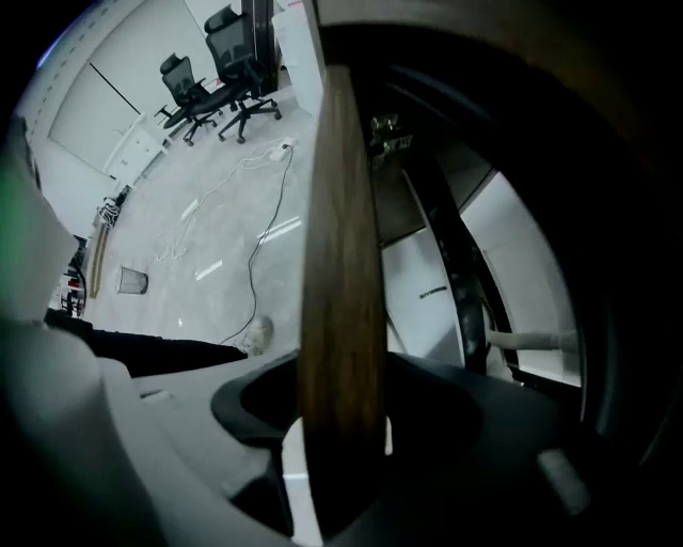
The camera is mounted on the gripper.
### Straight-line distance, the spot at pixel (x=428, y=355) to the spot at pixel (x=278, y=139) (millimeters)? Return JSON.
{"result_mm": 1527}

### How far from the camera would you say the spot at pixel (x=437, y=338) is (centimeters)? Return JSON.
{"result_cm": 44.3}

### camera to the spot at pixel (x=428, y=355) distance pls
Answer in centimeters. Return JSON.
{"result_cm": 43.6}

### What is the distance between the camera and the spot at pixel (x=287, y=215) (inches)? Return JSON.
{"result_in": 30.4}

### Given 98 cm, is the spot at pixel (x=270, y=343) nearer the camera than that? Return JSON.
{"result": true}

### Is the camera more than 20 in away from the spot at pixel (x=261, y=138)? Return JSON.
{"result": true}

